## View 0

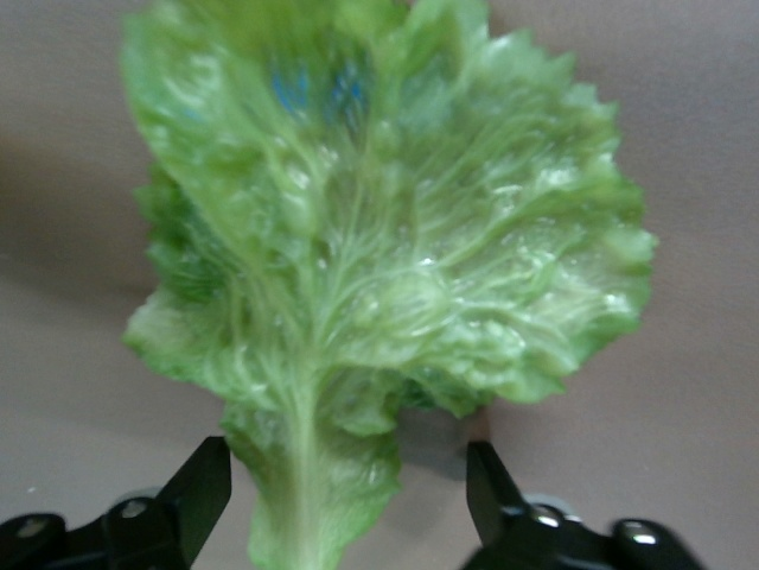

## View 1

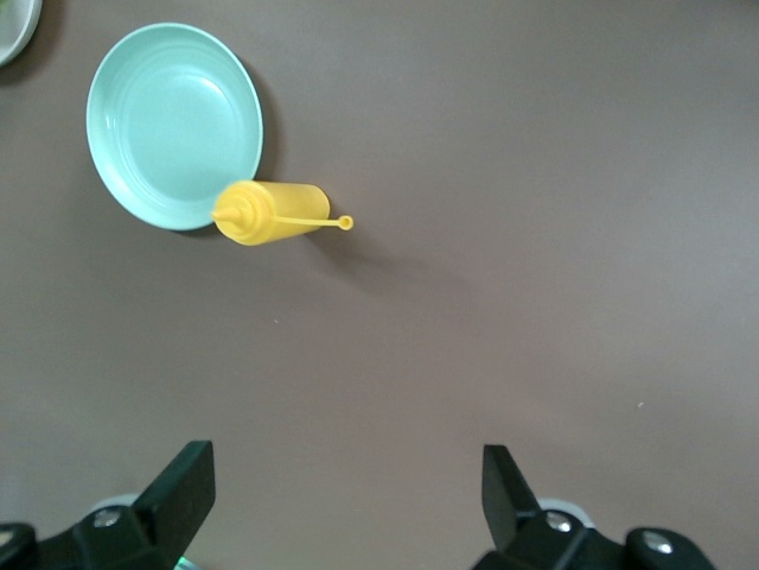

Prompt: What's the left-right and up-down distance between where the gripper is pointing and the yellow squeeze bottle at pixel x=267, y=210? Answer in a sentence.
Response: In the wrist camera view, aligning the jaws with the yellow squeeze bottle at pixel x=267, y=210 takes a move of 71 millimetres left and 95 millimetres up.

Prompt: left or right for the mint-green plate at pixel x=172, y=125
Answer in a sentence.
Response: Horizontally, the mint-green plate at pixel x=172, y=125 is offset from the gripper to the left.

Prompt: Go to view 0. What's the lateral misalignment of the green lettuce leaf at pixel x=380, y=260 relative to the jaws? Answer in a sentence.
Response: The TCP must translate sideways to align with the green lettuce leaf at pixel x=380, y=260, by 10 millimetres right.

